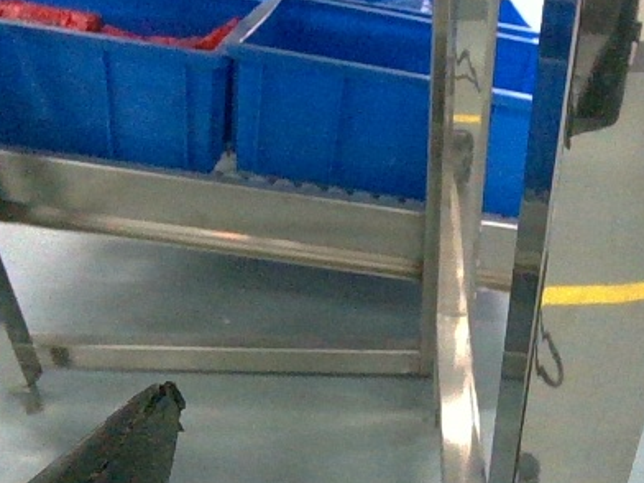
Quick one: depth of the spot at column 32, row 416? 93.5 cm
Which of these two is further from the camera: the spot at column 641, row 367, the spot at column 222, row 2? The spot at column 222, row 2
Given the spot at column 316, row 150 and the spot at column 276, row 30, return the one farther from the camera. The spot at column 276, row 30
